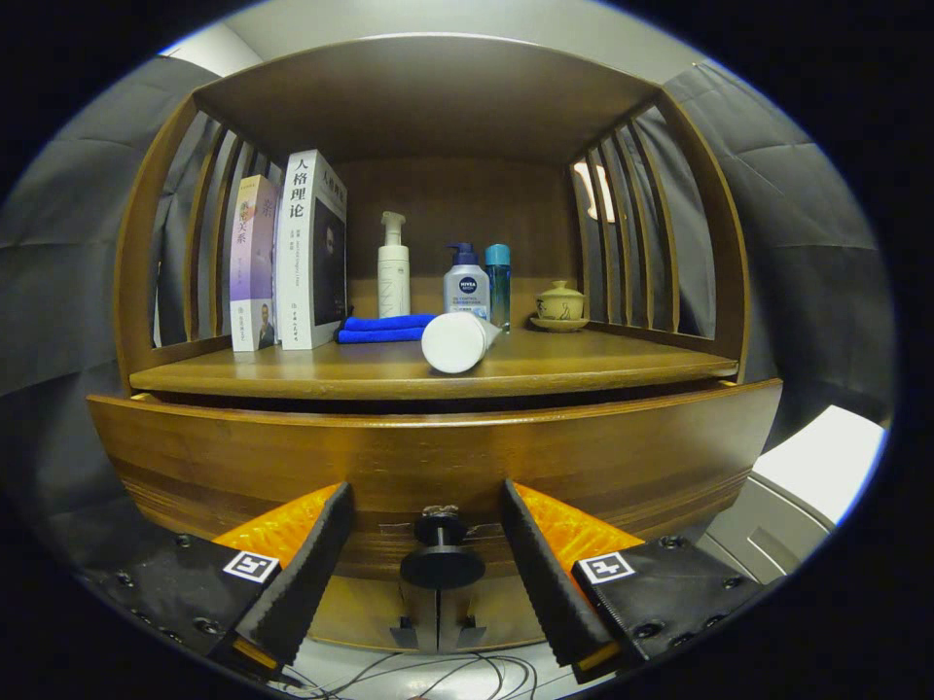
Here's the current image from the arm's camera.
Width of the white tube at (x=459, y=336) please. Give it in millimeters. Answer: 38 millimeters
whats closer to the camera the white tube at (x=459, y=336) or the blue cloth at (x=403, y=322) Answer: The white tube
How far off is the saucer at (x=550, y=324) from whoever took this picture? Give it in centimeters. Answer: 42.9 centimeters
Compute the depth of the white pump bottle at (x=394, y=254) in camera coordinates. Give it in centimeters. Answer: 39.7 centimeters
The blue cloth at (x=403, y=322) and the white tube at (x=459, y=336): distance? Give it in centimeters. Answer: 18.9 centimeters
